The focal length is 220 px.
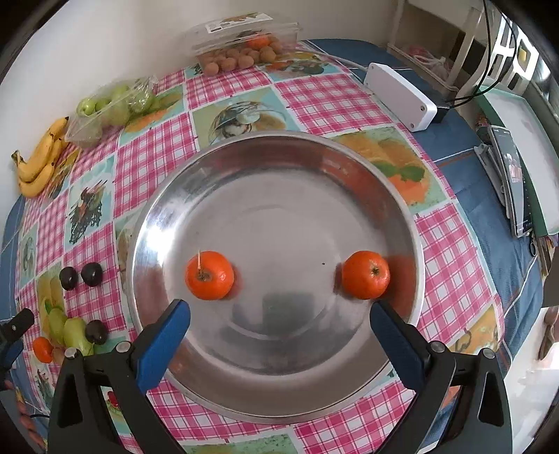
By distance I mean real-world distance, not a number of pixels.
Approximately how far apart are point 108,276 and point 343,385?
0.243 meters

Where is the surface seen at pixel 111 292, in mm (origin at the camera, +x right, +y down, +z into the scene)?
(-174, 54, 169)

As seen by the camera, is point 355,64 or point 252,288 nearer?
point 252,288

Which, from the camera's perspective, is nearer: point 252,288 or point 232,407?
point 232,407

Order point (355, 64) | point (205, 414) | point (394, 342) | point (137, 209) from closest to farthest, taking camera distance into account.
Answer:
1. point (394, 342)
2. point (205, 414)
3. point (137, 209)
4. point (355, 64)

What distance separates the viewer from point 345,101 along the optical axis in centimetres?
22.9

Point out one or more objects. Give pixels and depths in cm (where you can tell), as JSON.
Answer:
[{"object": "white box", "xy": [400, 96], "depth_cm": 19.6}, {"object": "phone", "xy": [512, 182]}, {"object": "steel plate", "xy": [280, 168], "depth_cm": 19.0}]

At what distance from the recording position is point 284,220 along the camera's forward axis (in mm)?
181

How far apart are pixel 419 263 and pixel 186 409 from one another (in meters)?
0.226

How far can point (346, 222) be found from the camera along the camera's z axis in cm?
17.6

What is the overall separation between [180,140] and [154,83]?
0.158 meters

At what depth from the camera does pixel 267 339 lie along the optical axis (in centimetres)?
15.2

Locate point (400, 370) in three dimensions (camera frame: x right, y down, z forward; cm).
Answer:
(5.0, 5.3, 6.6)

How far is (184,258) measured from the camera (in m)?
0.175

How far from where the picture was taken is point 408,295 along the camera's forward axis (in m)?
0.131

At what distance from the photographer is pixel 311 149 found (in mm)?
174

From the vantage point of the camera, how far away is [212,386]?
12.4 cm

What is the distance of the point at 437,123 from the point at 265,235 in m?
0.305
